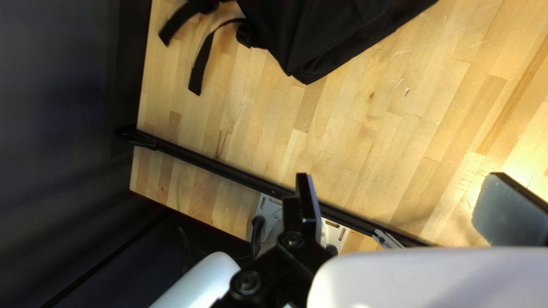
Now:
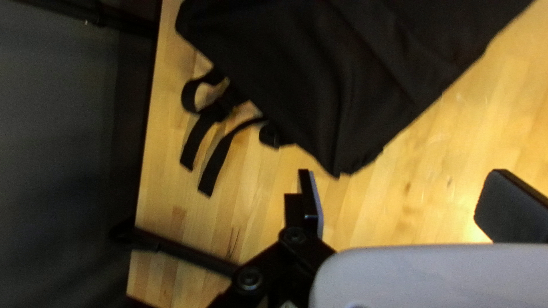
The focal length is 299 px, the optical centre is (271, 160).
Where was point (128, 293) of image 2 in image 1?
[131, 187]
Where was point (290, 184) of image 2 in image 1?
[272, 92]
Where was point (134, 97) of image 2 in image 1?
[137, 15]
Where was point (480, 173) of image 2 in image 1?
[433, 85]
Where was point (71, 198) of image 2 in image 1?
[81, 101]
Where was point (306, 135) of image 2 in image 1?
[283, 37]
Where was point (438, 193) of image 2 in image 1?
[396, 102]
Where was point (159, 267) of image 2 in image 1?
[158, 164]
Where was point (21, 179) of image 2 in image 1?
[38, 74]
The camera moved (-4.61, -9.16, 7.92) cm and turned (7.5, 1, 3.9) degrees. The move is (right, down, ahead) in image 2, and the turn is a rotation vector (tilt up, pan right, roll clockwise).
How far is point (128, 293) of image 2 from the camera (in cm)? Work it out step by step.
In image 1: (131, 187)
Lens distortion: small
Corrected for the turn = (131, 187) rotated by (-7.5, -1, -3.9) degrees = (125, 238)
Parallax in y = 238 - 293 = -55 px
Pixels from centre = 238 - 160 = 78 px
Depth = (focal length · move down - pixels from centre · move ahead) / parallax = (299 · (-9.16) - 78 · 7.92) / (-55) = (-2738.84 - 617.76) / (-55) = -3356.6 / (-55) = 61.0 cm
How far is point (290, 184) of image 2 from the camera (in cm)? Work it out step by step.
In image 1: (272, 92)
Lens distortion: small
Corrected for the turn = (272, 92) rotated by (-7.5, -1, -3.9) degrees = (264, 132)
Parallax in y = 132 - 184 = -52 px
Pixels from centre = 132 - 160 = -28 px
Depth = (focal length · move down - pixels from centre · move ahead) / parallax = (299 · (-9.16) - (-28) · 7.92) / (-52) = (-2738.84 - (-221.76)) / (-52) = -2517.08 / (-52) = 48.4 cm
